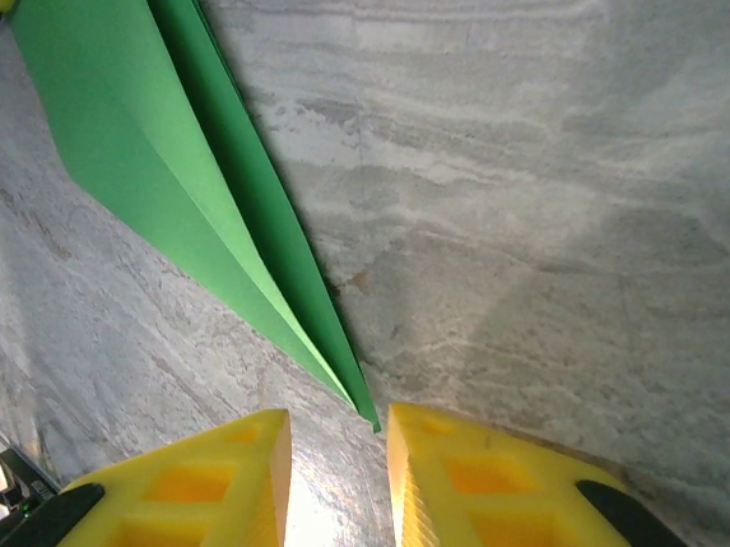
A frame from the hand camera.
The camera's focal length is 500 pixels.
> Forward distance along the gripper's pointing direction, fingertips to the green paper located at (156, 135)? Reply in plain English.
Roughly 5.9 cm ahead of the tips.
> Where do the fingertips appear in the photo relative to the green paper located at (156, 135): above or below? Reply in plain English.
The fingertips appear below the green paper located at (156, 135) in the photo.
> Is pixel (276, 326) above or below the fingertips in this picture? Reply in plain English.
Pixel (276, 326) appears above the fingertips in the picture.
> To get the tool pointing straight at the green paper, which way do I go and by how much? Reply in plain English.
I'd say 4.7 cm to the left and 4.2 cm up.
